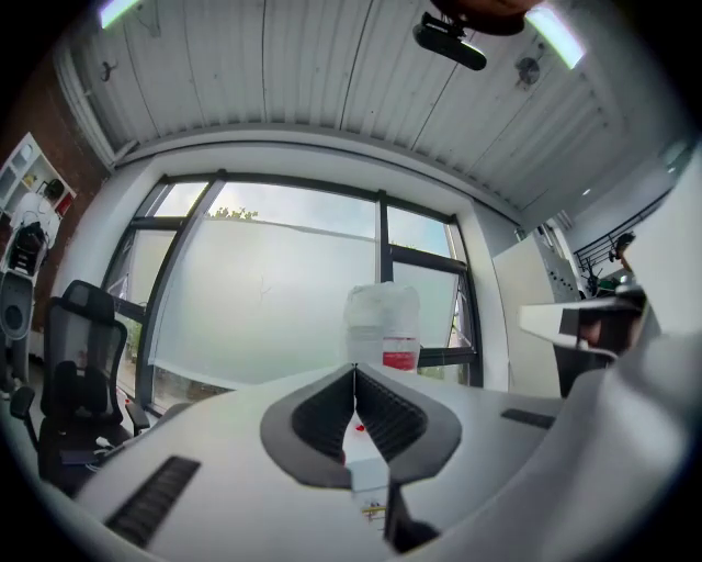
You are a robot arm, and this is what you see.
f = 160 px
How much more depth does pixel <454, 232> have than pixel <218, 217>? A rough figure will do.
I'd say 0.5 m.

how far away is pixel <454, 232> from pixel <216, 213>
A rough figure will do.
Approximately 2.4 m.

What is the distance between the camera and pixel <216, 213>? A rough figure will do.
I'd say 1.2 m.

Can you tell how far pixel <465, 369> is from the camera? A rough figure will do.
I'd say 1.2 m.

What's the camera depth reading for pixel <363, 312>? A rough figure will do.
Roughly 0.5 m from the viewpoint.

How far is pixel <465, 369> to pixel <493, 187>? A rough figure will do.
Roughly 2.1 m.

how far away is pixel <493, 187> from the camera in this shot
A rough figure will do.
Maybe 1.5 m.

